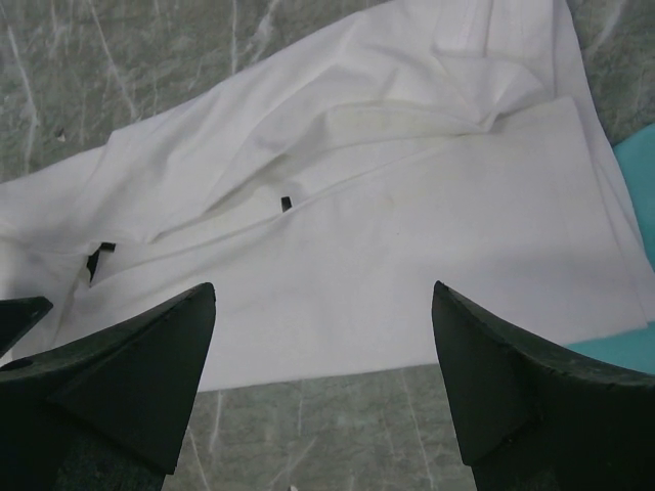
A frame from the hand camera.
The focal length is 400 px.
**Is the white cloth at 428,133 to your left, gripper-wise?**
No

**From the tips of the fingers, how far forward along the approach axis is the white cloth at 428,133?**
0.143 meters from the fingertips.

